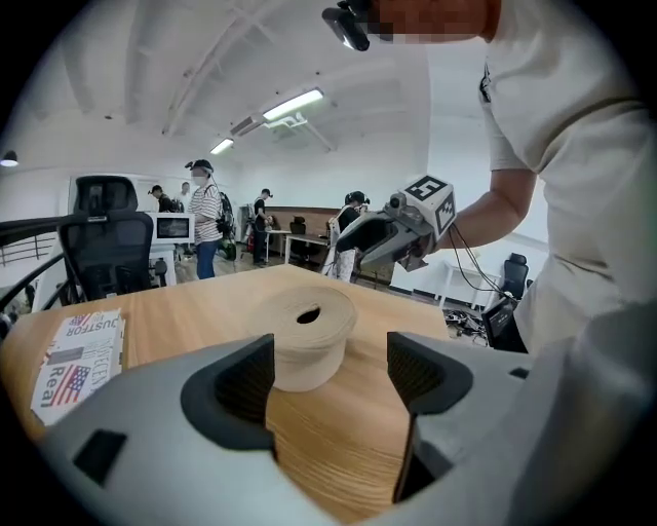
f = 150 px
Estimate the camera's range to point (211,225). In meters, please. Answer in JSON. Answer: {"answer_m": 1.326}
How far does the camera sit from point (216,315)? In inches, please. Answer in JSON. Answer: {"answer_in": 12.9}
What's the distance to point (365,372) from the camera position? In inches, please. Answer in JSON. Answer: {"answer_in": 9.3}
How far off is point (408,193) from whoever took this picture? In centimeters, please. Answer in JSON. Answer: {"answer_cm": 22.3}
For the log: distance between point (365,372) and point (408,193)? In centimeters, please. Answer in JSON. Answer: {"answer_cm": 31.1}
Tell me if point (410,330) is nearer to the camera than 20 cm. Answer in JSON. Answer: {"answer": false}
